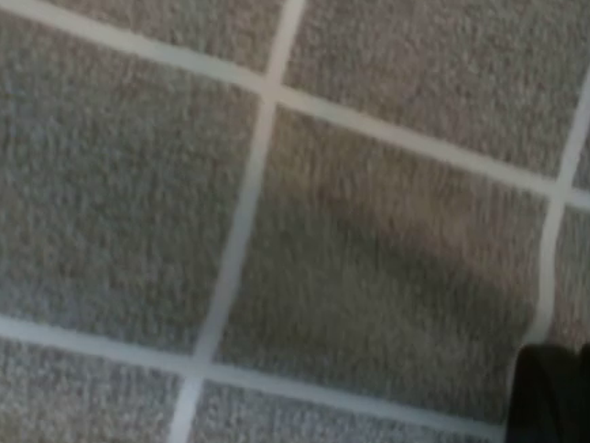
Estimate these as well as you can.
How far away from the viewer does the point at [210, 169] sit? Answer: The point at [210, 169] lies at roughly 4.7 inches from the camera.
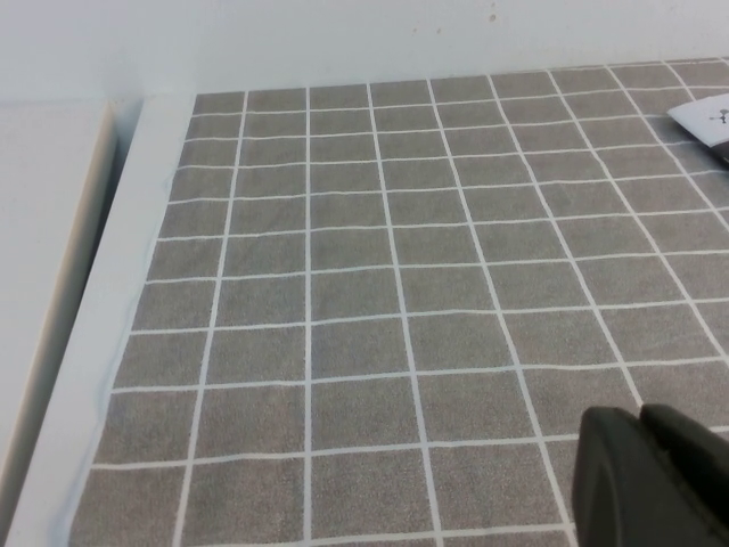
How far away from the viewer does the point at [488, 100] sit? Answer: The point at [488, 100] lies at roughly 22.1 inches from the camera.
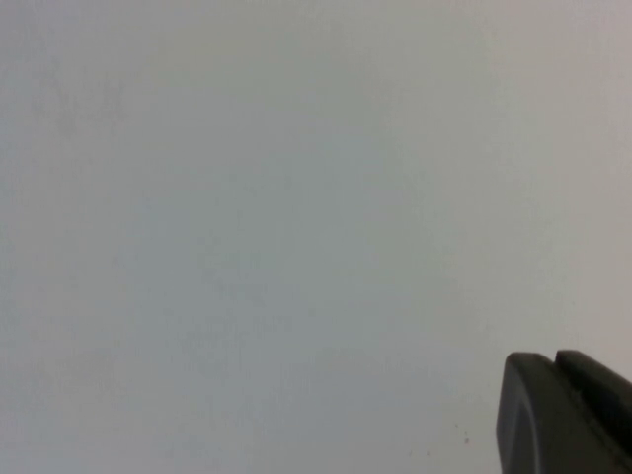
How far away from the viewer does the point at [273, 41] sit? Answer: The point at [273, 41] lies at roughly 18.9 inches from the camera.
